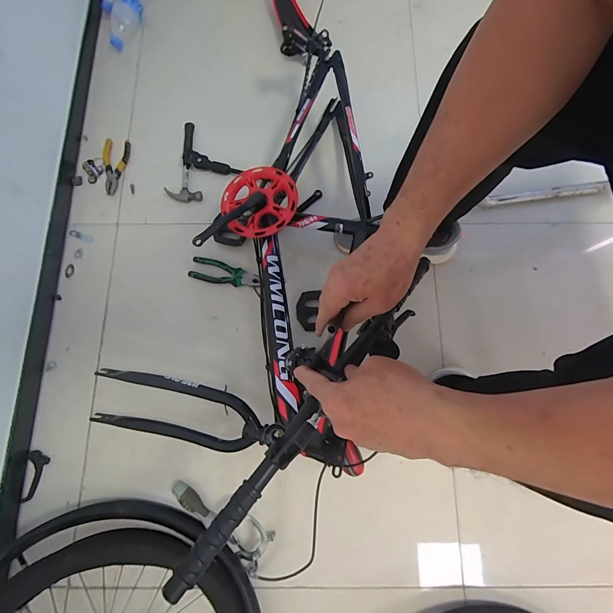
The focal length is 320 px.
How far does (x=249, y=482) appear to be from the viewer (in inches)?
14.99

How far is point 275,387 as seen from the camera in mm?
623

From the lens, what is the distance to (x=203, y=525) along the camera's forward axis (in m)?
0.651

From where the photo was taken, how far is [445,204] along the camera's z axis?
1.012 feet

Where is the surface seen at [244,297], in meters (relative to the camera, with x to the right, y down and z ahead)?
(-0.148, -0.022, 0.772)

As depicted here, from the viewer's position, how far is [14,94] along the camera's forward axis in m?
1.228

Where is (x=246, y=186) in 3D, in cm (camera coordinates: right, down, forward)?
(-13.2, -26.4, 70.4)

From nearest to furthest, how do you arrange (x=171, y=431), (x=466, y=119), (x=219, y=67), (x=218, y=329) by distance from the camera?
1. (x=466, y=119)
2. (x=171, y=431)
3. (x=218, y=329)
4. (x=219, y=67)

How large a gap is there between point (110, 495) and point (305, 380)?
0.617m

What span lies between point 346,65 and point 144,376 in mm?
998

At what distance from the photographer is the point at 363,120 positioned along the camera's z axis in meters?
1.031

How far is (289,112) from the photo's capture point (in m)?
0.983

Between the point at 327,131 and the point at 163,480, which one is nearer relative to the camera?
the point at 163,480

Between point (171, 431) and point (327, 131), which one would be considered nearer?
point (171, 431)

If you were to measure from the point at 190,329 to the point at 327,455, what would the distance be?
1.387 ft

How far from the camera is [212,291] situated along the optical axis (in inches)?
30.38

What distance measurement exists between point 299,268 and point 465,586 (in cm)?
78.3

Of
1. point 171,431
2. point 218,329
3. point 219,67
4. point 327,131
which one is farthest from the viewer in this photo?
point 219,67

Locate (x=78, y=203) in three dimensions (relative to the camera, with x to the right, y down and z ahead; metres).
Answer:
(-0.565, -0.255, 0.797)

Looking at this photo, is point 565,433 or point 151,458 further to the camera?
point 151,458

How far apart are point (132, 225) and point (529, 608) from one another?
1200mm

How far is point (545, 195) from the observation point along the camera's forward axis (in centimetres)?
83.8

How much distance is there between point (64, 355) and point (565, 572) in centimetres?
117.9
